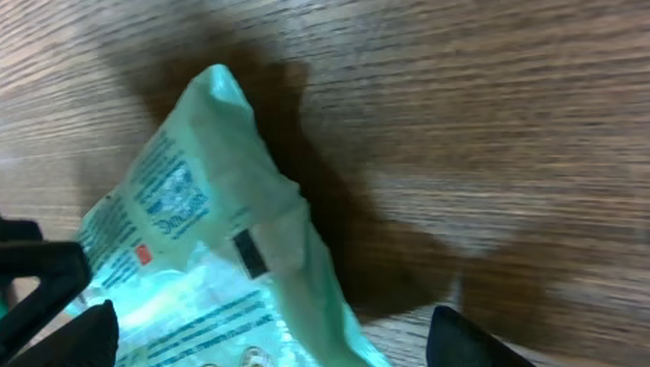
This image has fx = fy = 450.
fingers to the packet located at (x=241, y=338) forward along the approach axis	10 mm.
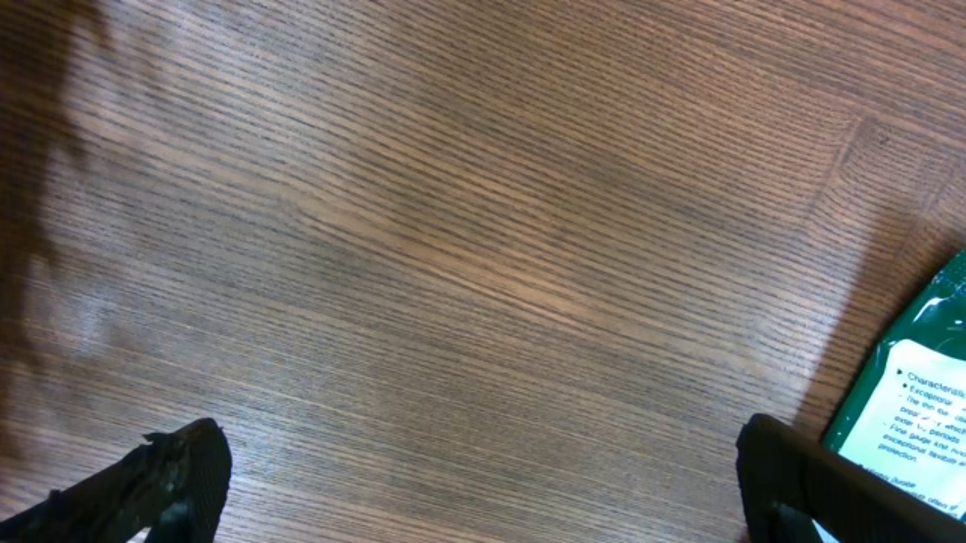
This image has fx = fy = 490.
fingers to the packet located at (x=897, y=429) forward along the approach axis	65 mm.
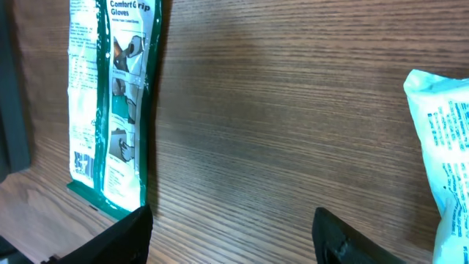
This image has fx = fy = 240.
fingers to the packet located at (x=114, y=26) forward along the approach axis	179 mm.
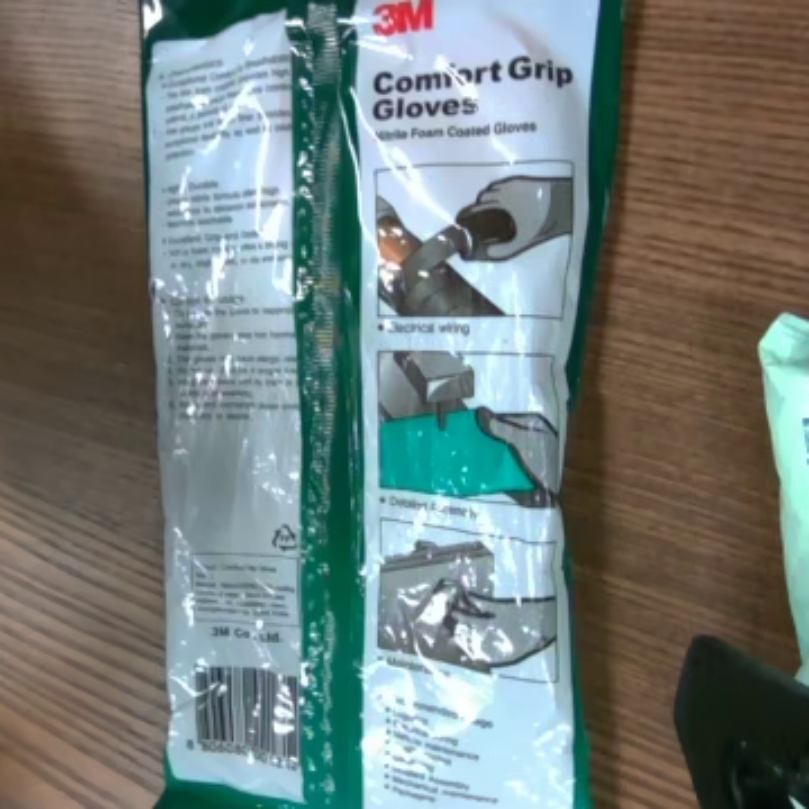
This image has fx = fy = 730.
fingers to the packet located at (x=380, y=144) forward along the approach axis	135 mm.
